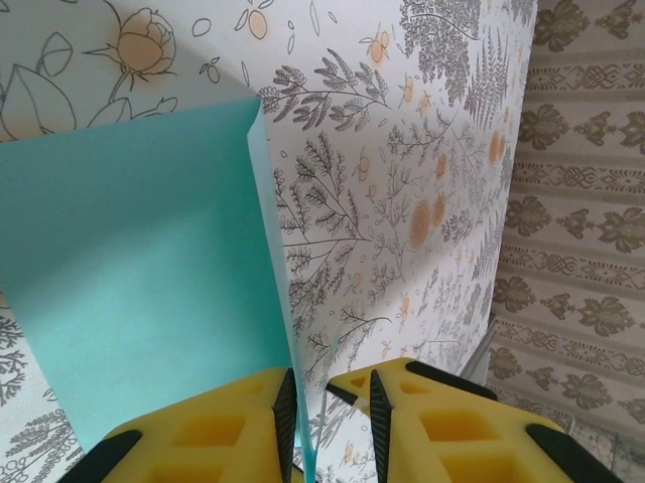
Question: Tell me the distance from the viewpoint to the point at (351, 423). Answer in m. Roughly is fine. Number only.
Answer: 0.27

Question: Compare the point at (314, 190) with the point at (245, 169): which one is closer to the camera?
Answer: point at (245, 169)

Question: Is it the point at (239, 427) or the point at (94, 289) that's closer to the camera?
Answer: point at (239, 427)

